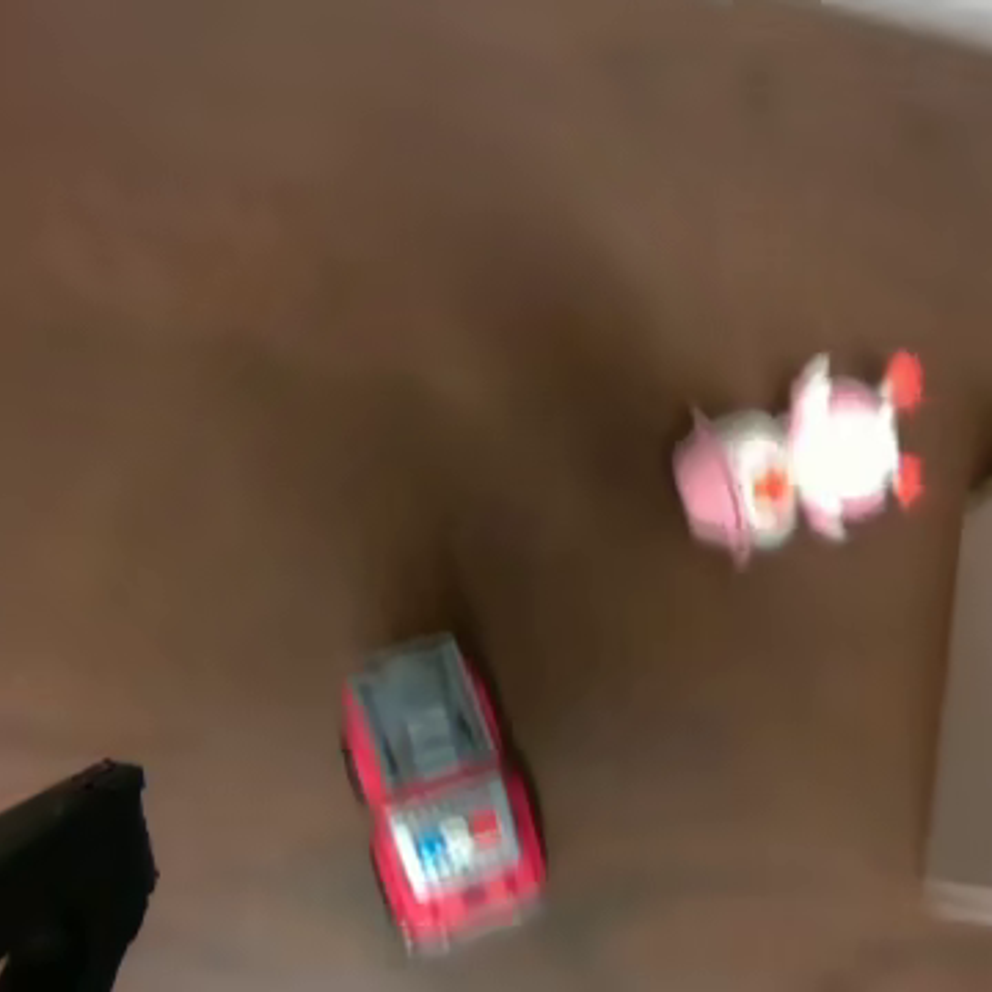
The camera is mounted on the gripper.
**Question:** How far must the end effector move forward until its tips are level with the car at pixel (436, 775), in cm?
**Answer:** 15.7 centimeters

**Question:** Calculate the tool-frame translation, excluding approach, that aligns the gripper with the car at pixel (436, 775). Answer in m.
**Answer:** 0.042 meters left, then 0.143 meters down

